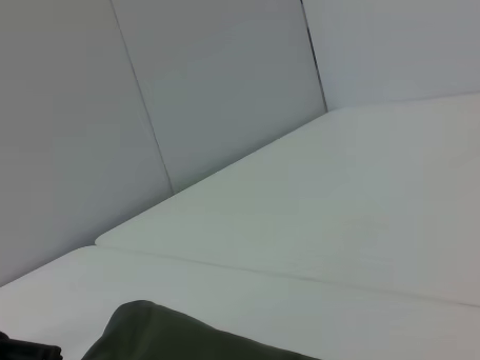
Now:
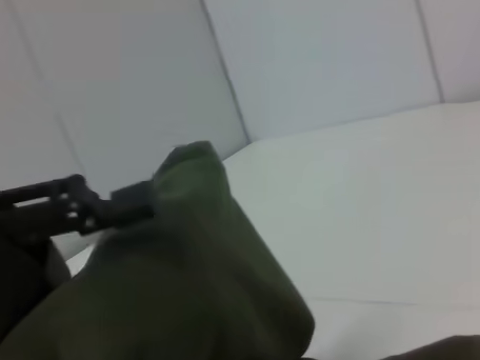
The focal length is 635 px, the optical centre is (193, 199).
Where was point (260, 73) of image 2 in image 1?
[347, 37]
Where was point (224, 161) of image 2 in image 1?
[299, 129]
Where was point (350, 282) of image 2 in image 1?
[435, 278]
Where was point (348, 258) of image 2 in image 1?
[434, 250]
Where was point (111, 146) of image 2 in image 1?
[184, 105]
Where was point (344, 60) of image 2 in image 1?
[442, 30]
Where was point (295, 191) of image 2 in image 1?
[375, 168]
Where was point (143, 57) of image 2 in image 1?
[225, 13]
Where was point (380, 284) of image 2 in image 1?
[470, 284]
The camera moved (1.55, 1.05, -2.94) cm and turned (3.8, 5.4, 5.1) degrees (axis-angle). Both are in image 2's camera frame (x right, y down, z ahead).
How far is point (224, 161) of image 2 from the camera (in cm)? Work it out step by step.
Same point in image 1: (299, 129)
Lens distortion: small
Corrected for the turn = (299, 129) rotated by (-3.8, -5.4, -5.1) degrees = (233, 166)
Shift in x = 233 - 224 = 9 px, too small to triangulate
Depth by eye ≈ 124.7 cm
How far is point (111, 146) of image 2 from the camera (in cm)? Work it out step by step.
Same point in image 1: (184, 105)
Lens distortion: small
Corrected for the turn = (184, 105) rotated by (-3.8, -5.4, -5.1) degrees = (118, 151)
Shift in x = 118 - 111 = 7 px, too small to triangulate
Depth by eye ≈ 108.4 cm
